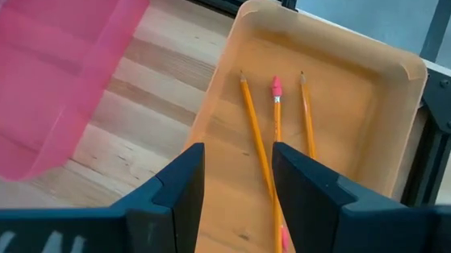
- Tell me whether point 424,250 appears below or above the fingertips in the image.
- Below
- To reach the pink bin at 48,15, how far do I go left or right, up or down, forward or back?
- Left: 22.4 centimeters, up: 5.1 centimeters and forward: 24.9 centimeters
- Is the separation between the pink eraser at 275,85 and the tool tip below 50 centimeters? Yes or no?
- Yes
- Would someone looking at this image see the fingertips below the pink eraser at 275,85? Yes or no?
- Yes
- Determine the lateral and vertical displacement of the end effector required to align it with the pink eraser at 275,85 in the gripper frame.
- Right: 5.5 centimeters and down: 2.4 centimeters
